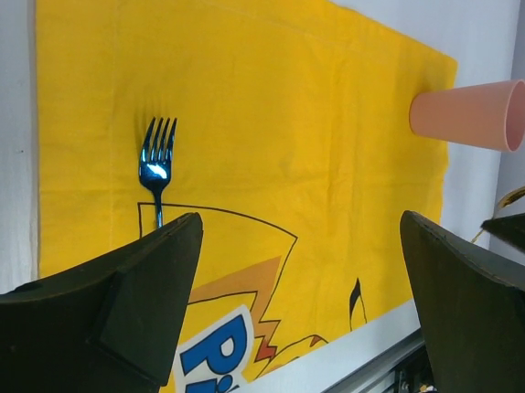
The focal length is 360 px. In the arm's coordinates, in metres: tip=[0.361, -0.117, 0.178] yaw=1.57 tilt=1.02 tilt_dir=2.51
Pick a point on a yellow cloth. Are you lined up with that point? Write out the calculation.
Yellow cloth: at (299, 164)
Spot straight below the gripper: (155, 183)
Error right in the image ≈ 0.146 m
Error up in the image ≈ 0.005 m
Image right, in the arm's axes = (cos(yaw), sin(yaw)) = (cos(1.57), sin(1.57)) = (0.001, 1.000)
Image up, in the arm's axes = (-sin(yaw), cos(yaw)) = (-1.000, 0.001)
Move = error right * image right + error up * image up = 0.146 * (0.001, 1.000) + 0.005 * (-1.000, 0.001) = (-0.005, 0.146) m
Goal = tip + move = (0.361, -0.117) + (-0.005, 0.146) = (0.356, 0.029) m
Distance to move = sqrt((-0.005)^2 + 0.146^2) = 0.146 m
Lined up (within 0.02 m)? 0.146 >= 0.02, so no
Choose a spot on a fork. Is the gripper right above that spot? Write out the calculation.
Fork: at (155, 159)
Spot straight below the gripper: (155, 183)
Error right in the image ≈ 0.001 m
Error up in the image ≈ 0.017 m
Image right, in the arm's axes = (cos(yaw), sin(yaw)) = (cos(1.57), sin(1.57)) = (0.001, 1.000)
Image up, in the arm's axes = (-sin(yaw), cos(yaw)) = (-1.000, 0.001)
Move = error right * image right + error up * image up = 0.001 * (0.001, 1.000) + 0.017 * (-1.000, 0.001) = (-0.017, 0.001) m
Goal = tip + move = (0.361, -0.117) + (-0.017, 0.001) = (0.344, -0.116) m
Distance to move = sqrt((-0.017)^2 + 0.001^2) = 0.017 m
Lined up (within 0.02 m)? 0.017 < 0.02, so yes
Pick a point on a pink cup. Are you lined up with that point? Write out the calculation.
Pink cup: at (485, 116)
Spot straight below the gripper: (155, 183)
Error right in the image ≈ 0.345 m
Error up in the image ≈ 0.054 m
Image right, in the arm's axes = (cos(yaw), sin(yaw)) = (cos(1.57), sin(1.57)) = (0.001, 1.000)
Image up, in the arm's axes = (-sin(yaw), cos(yaw)) = (-1.000, 0.001)
Move = error right * image right + error up * image up = 0.345 * (0.001, 1.000) + 0.054 * (-1.000, 0.001) = (-0.054, 0.345) m
Goal = tip + move = (0.361, -0.117) + (-0.054, 0.345) = (0.307, 0.228) m
Distance to move = sqrt((-0.054)^2 + 0.345^2) = 0.349 m
Lined up (within 0.02 m)? 0.349 >= 0.02, so no
